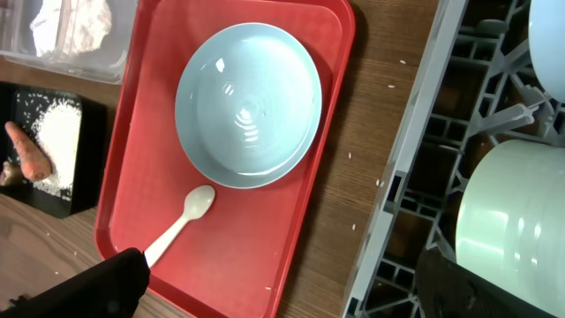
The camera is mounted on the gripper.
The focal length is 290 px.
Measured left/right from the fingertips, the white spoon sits 10.3 centimeters to the left.
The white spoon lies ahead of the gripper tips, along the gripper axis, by 23.2 centimeters.
